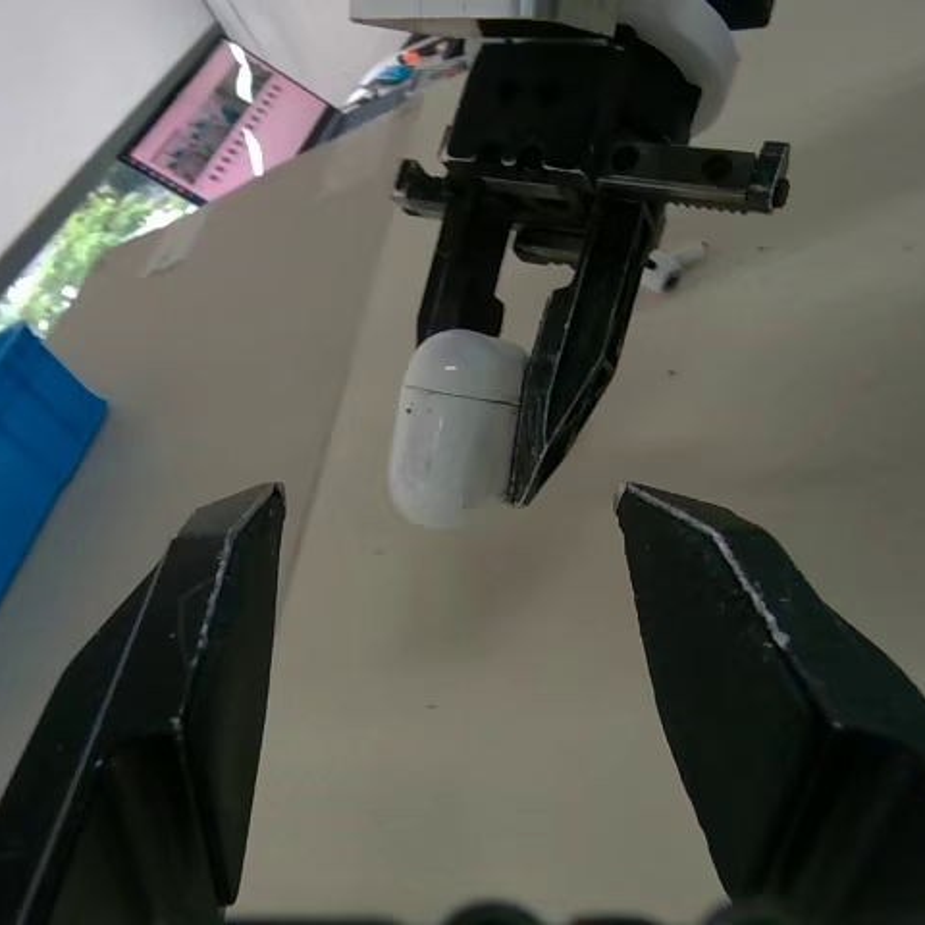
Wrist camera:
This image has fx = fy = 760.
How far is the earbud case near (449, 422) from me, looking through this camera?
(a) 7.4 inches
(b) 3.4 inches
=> a
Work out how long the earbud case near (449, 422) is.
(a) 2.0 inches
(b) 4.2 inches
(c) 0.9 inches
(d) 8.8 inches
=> a
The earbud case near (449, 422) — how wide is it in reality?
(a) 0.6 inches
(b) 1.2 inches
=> b
